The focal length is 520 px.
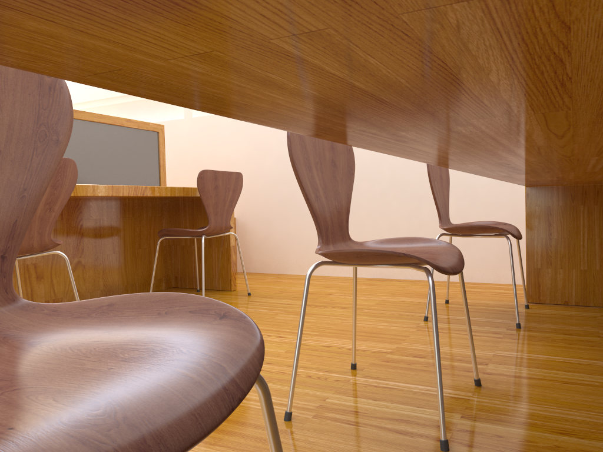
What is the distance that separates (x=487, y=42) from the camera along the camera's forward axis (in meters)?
0.20

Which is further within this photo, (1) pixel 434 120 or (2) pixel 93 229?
(2) pixel 93 229

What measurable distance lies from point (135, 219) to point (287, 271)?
3.97 ft

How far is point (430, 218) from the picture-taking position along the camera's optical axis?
3.28 m

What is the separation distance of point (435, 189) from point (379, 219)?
1199 mm

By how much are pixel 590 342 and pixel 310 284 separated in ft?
5.70

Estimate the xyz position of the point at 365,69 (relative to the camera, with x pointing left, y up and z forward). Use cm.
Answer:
(-3, 7, 24)

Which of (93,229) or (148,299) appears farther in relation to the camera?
(93,229)

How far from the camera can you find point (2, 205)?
0.58 meters

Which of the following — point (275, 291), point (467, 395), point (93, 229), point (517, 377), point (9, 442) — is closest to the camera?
point (9, 442)

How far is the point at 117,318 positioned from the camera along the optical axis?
585 mm

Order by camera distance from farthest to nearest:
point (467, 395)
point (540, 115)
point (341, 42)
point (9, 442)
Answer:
point (467, 395), point (540, 115), point (9, 442), point (341, 42)

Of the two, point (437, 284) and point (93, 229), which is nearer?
point (93, 229)

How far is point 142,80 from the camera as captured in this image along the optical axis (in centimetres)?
24

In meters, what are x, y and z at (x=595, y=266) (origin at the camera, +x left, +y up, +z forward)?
(-1.33, -0.19, 2.36)

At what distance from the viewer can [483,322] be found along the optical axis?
6.97 feet

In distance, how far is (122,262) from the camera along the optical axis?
292cm

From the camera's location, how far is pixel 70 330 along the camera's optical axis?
22.2 inches

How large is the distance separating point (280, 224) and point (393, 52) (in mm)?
3580

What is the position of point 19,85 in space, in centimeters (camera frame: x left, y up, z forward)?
(33, 17, 62)

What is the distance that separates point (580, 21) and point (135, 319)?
0.52 meters

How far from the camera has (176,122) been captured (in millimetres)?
4183

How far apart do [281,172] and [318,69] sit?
11.6 ft
